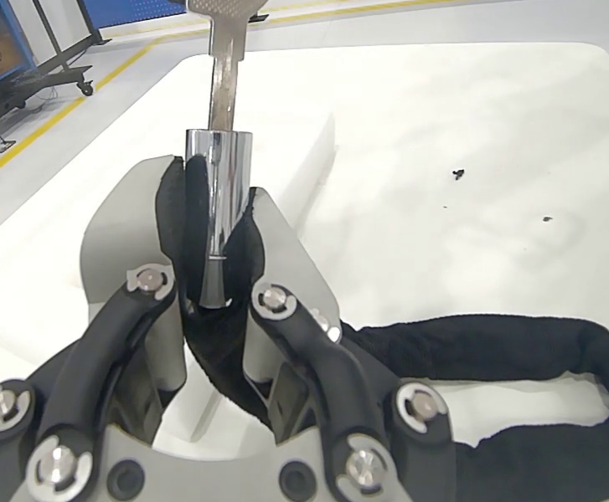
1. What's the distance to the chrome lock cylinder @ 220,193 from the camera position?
Close to 11.7 cm.
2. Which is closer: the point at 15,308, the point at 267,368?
Going with the point at 267,368.
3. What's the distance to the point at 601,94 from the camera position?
Somewhere near 44.5 cm.
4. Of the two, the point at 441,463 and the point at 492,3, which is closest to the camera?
The point at 441,463 is nearer the lens.
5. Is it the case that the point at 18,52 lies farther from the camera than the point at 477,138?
Yes.
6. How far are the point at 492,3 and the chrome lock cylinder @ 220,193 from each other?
296.5 cm
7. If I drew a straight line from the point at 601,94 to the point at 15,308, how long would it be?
Around 56.8 cm, point to point.
